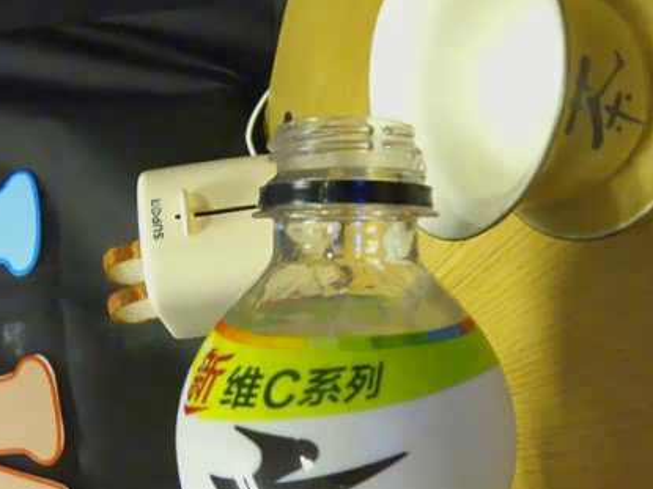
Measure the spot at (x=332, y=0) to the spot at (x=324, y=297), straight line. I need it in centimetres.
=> 46.7
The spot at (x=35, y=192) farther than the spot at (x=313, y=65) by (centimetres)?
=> 18.5
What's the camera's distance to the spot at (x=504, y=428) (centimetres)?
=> 7.9
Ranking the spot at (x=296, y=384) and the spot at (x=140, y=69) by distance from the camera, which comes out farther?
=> spot at (x=140, y=69)
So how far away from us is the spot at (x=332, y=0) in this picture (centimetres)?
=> 45.3
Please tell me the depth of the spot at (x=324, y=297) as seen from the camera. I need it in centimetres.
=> 8.8
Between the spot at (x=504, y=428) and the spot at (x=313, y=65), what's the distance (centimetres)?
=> 52.0
